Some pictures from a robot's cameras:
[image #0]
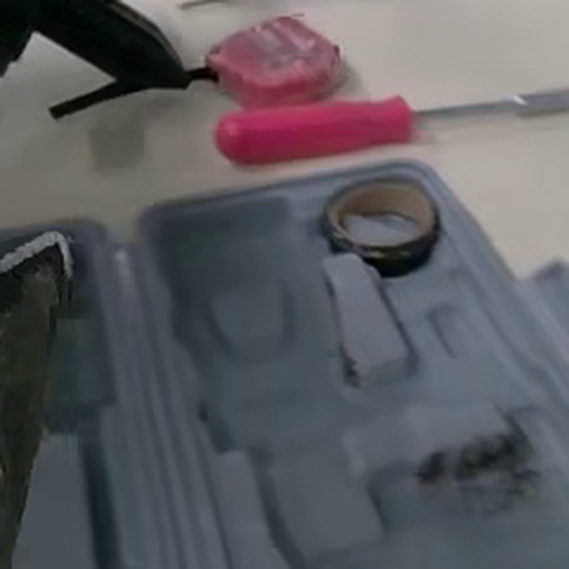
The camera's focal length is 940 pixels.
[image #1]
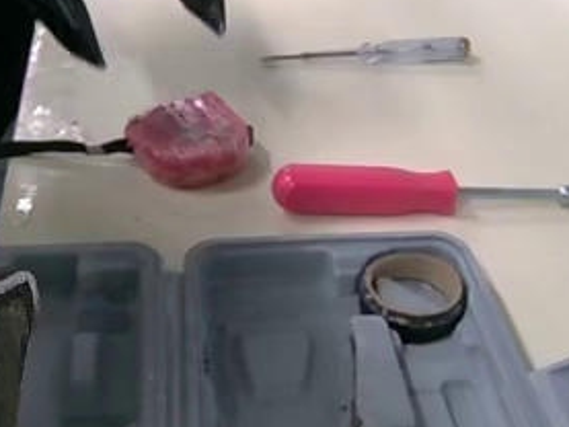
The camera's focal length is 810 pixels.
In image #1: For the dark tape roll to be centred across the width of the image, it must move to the left.
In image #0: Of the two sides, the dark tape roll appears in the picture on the right.
